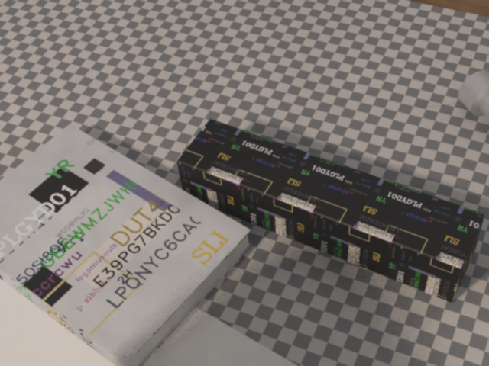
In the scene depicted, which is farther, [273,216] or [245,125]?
[245,125]

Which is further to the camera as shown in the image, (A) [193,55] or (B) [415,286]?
(A) [193,55]

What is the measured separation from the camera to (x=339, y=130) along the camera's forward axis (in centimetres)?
59.3

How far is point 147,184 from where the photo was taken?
546mm

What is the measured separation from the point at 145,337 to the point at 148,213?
0.096 metres

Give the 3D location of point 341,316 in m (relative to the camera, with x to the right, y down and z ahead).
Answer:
(0.061, 0.085, 0.488)

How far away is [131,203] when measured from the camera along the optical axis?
1.757 ft

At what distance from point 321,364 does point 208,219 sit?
0.123 meters

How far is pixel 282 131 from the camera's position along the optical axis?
59.7 cm

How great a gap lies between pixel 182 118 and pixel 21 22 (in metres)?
0.208

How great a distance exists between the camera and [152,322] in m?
0.473

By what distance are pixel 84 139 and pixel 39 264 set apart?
11.4 centimetres

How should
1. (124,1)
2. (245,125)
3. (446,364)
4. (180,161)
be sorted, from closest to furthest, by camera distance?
1. (446,364)
2. (180,161)
3. (245,125)
4. (124,1)

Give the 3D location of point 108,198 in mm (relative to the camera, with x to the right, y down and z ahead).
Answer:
(-95, 11, 540)

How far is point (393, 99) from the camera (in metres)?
0.611

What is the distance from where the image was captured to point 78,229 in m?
0.525

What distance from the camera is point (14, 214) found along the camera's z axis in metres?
0.537
